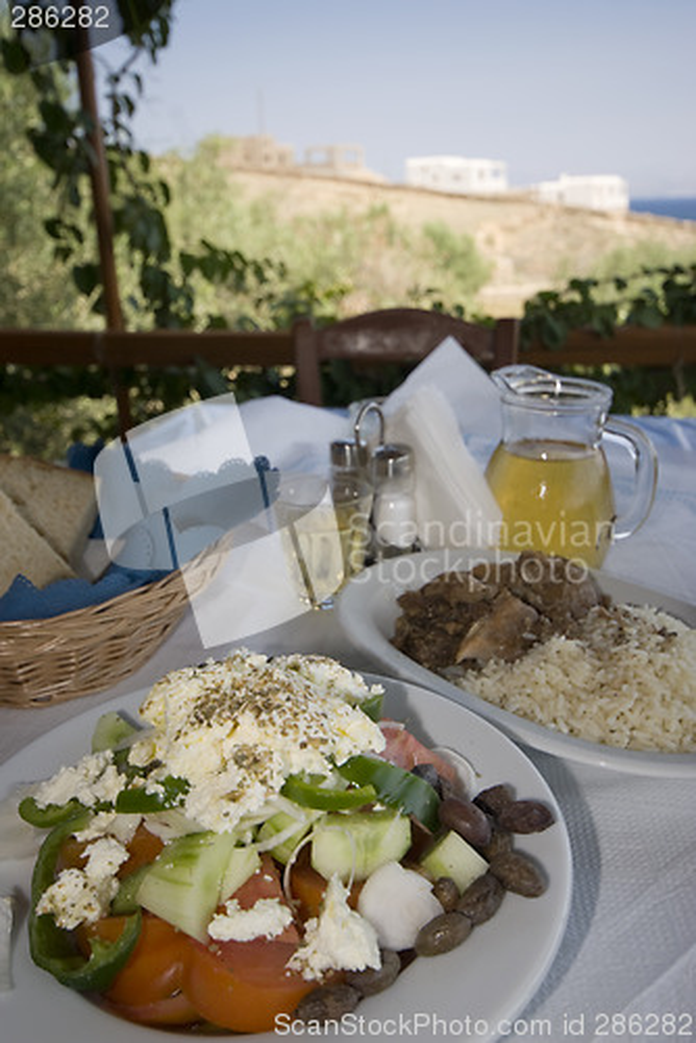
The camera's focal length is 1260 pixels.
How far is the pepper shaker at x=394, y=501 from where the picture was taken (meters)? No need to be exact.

Roughly 0.91 meters from the viewpoint.

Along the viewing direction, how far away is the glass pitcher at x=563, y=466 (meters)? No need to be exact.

0.88 meters or so.

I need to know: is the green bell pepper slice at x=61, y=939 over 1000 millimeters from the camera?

No

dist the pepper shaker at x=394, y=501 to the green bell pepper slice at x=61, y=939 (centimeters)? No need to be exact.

The distance is about 44 centimeters.

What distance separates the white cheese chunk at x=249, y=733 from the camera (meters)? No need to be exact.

0.57 meters or so.

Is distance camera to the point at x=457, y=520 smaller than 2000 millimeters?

Yes

